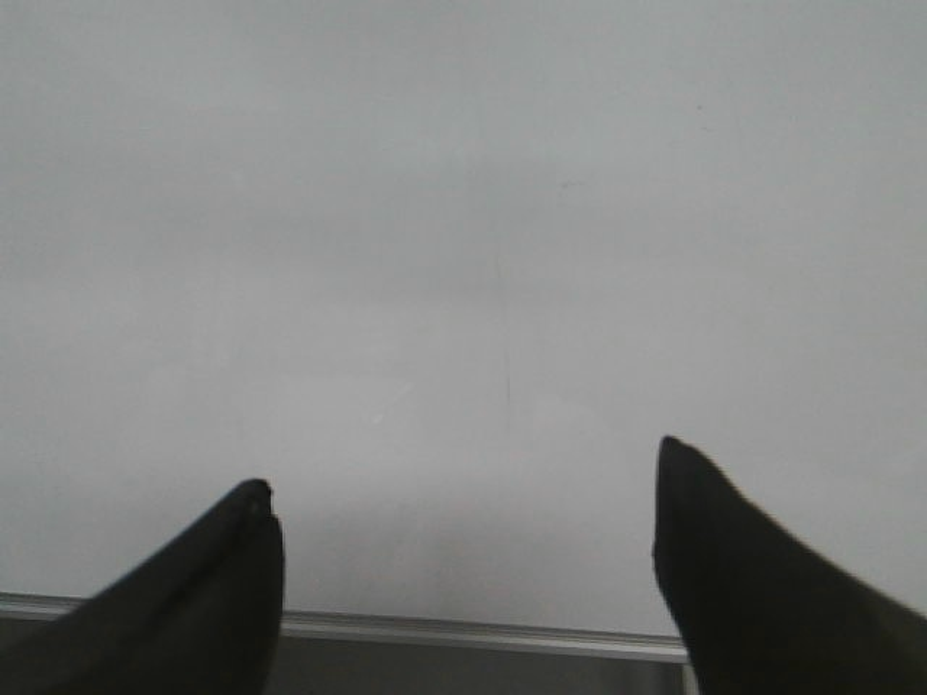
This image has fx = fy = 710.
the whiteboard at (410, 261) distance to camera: 12 inches
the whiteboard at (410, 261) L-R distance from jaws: 1 inch left
